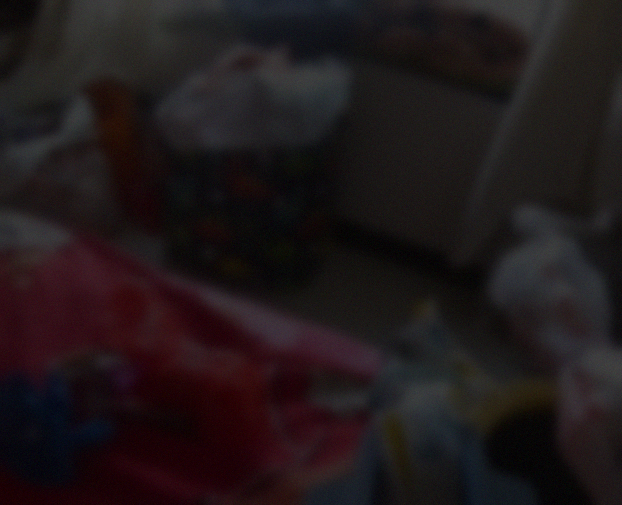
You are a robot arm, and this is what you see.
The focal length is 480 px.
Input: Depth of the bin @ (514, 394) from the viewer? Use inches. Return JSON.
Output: {"result_in": 14.5}
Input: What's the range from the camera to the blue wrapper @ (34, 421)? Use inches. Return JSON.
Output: {"result_in": 9.3}
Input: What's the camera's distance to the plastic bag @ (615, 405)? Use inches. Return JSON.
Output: {"result_in": 5.9}
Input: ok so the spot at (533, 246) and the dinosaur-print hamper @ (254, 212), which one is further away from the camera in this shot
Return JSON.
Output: {"result": "dinosaur-print hamper @ (254, 212)"}
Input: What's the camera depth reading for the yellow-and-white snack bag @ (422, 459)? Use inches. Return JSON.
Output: {"result_in": 3.9}
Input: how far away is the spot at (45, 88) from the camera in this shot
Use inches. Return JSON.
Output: {"result_in": 53.4}
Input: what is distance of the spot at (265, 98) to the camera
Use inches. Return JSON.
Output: {"result_in": 42.8}
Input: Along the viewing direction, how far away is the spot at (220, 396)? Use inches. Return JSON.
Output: {"result_in": 11.2}
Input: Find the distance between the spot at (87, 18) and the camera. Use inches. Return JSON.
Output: {"result_in": 54.8}
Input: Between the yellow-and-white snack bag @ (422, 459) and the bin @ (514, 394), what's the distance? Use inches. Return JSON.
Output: {"result_in": 12.4}
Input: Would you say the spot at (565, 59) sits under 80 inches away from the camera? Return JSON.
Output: {"result": true}
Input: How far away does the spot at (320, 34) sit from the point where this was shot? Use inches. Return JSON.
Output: {"result_in": 53.0}
